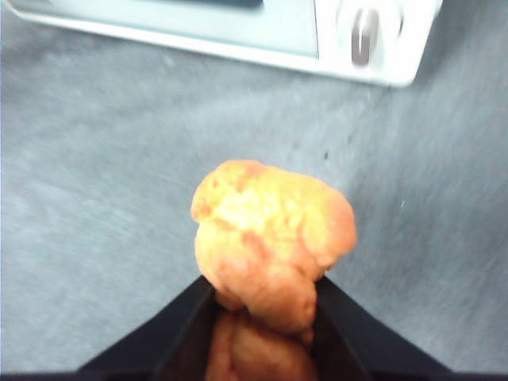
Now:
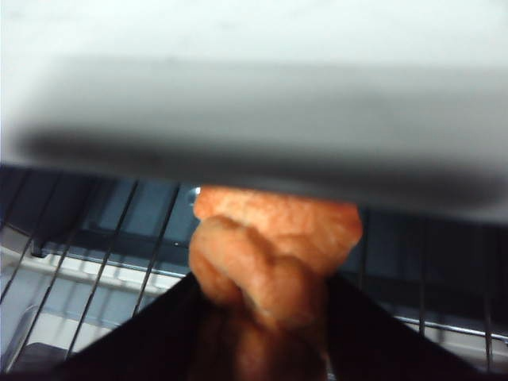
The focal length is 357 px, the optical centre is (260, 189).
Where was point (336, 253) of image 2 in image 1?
moved
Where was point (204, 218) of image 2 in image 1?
moved
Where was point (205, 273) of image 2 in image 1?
moved
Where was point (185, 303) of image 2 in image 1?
on the gripper
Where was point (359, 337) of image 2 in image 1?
on the gripper
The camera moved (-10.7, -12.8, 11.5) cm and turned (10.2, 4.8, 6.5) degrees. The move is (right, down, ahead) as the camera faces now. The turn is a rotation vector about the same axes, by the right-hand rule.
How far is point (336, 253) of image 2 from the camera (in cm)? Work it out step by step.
Same point in image 1: it moved, so can't triangulate
Depth: about 9.4 cm
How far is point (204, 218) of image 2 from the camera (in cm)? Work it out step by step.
Same point in image 1: it moved, so can't triangulate
Depth: about 10.0 cm
